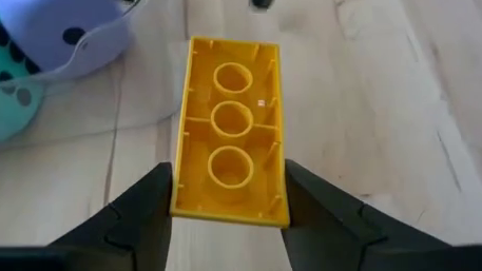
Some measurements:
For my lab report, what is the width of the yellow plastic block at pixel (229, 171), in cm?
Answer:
It measures about 3.1 centimetres.
